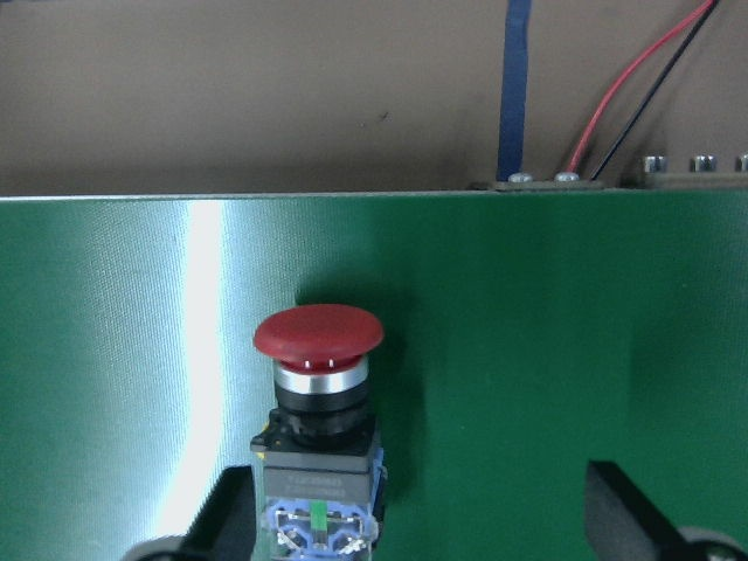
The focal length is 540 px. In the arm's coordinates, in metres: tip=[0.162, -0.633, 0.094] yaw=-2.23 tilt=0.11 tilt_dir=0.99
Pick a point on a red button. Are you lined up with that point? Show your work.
Red button: at (318, 422)
Spot straight below the gripper: (419, 435)
Gap right in the picture ≈ -0.028 m
Gap up in the picture ≈ 0.016 m
Picture right, in the arm's axes = (cos(yaw), sin(yaw)) = (cos(-2.23), sin(-2.23)) = (-0.612, -0.790)
Picture up, in the arm's axes = (-sin(yaw), cos(yaw)) = (0.790, -0.612)
Move = gap right × picture right + gap up × picture up = -0.028 × (-0.612, -0.790) + 0.016 × (0.790, -0.612) = (0.030, 0.012) m
New position = tip + move = (0.162, -0.633) + (0.030, 0.012) = (0.192, -0.621) m
Length of the move = √(0.030² + 0.012²) = 0.032 m
Lined up (within 0.02 m)? 0.032 ≥ 0.02, so no
